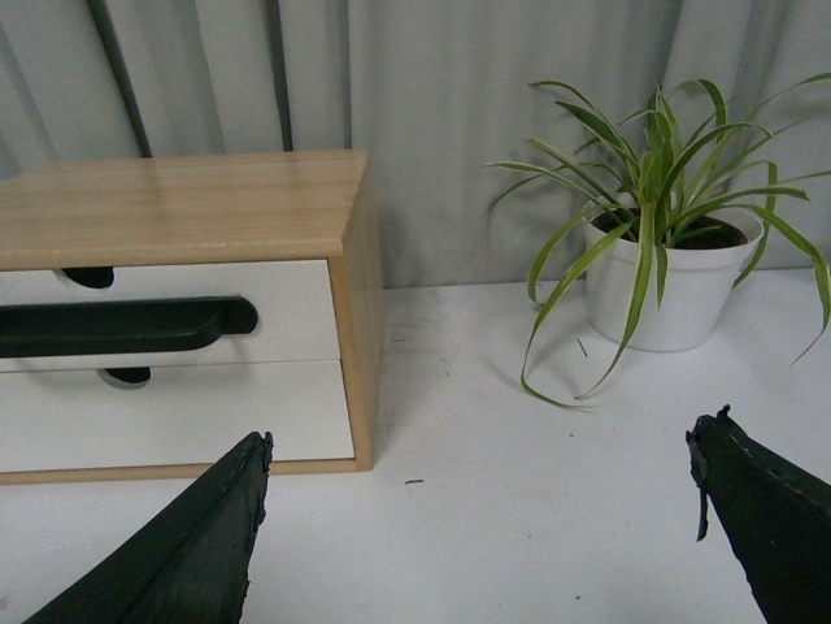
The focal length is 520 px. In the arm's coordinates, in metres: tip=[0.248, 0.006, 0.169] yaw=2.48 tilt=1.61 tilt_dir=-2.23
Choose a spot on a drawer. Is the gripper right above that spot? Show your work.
Drawer: pixel (292, 306)
Going straight down, the gripper lands: below the image
Offset right in the image ≈ -0.095 m
Offset up in the image ≈ 0.236 m
Image right, in the arm's axes = (cos(yaw), sin(yaw)) = (cos(2.48), sin(2.48)) = (-0.789, 0.614)
Image up, in the arm's axes = (-sin(yaw), cos(yaw)) = (-0.614, -0.789)
Move = offset right × image right + offset up × image up = -0.095 × (-0.789, 0.614) + 0.236 × (-0.614, -0.789) = (-0.070, -0.245) m
New position = tip + move = (0.248, 0.006) + (-0.070, -0.245) = (0.178, -0.239) m
Distance to move = √((-0.070)² + (-0.245)²) = 0.255 m
Lined up (within 0.02 m)? 0.255 ≥ 0.02, so no
